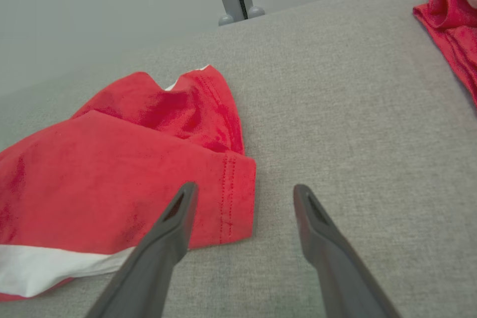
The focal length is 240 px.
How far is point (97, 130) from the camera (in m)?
0.160
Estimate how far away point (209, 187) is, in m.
0.139
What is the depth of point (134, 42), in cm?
59.7
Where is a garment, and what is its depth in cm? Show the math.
Pixel: (48, 218)
Edges: (61, 122), (102, 272)
Size in the image = √((102 - 61)² + (272 - 122)²) = 156 px
Actual size ≈ 10.9 cm
Depth = focal length · actual size / size in the image = 240 · 10.9 / 156 = 16.8 cm
